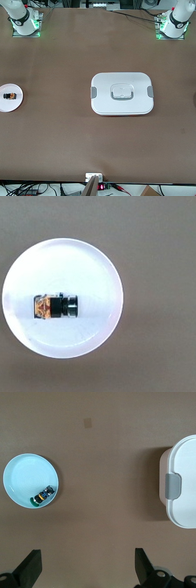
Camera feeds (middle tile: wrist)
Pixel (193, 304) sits 55.9 centimeters from the camera.
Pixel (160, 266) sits 54.5 centimeters from the camera.
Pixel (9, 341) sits 53.0 centimeters from the camera.
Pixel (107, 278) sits 52.8 centimeters from the camera.
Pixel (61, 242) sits 51.1 centimeters from the camera.
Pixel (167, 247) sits 54.2 centimeters from the camera.
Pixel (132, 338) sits 55.5 centimeters from the camera.
